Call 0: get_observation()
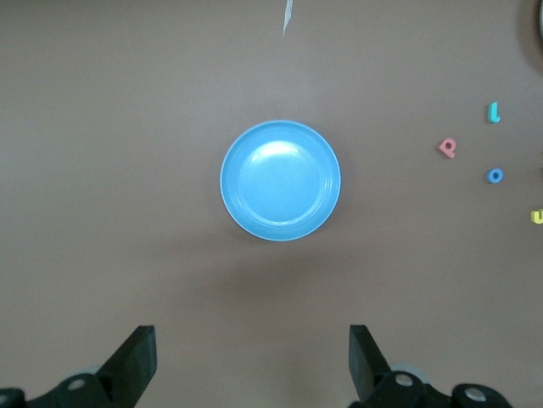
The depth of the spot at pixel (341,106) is 0.546 metres.
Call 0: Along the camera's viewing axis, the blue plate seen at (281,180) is 0.554 metres out.
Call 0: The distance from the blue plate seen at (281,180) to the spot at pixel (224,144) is 0.112 metres.
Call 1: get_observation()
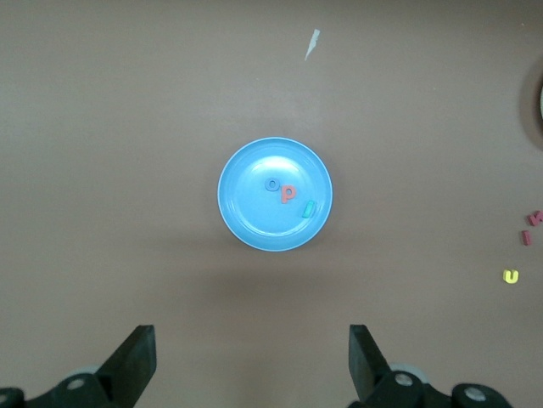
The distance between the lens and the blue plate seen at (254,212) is 0.587 metres.
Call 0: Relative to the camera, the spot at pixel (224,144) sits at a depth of 0.547 metres.
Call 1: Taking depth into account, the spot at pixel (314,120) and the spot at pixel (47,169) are 0.480 metres apart.
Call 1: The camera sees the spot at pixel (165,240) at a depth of 0.599 metres.
